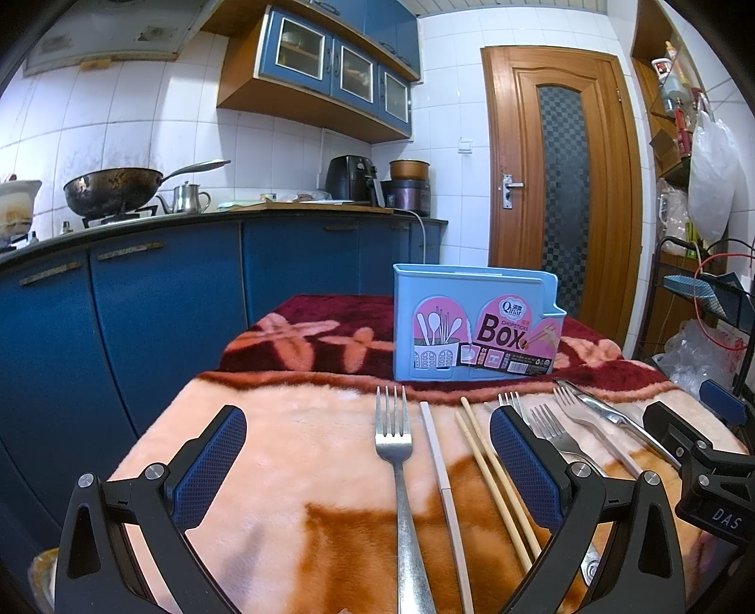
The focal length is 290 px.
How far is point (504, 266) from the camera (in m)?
1.363
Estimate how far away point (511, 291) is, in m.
0.249
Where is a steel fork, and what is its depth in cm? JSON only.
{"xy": [391, 433], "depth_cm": 19.9}
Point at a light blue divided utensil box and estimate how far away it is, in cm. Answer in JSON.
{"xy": [462, 322], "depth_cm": 25.9}
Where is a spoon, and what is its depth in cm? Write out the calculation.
Position in the image: (433, 318)
Endpoints: (434, 312), (434, 344)
Size in pixels = 344 − 312 = 32 px
Real size ≈ 3.0 cm
Depth = focal length × real size / size in pixels = 290 × 3.0 / 32 = 27.2 cm
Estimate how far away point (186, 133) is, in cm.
78.1
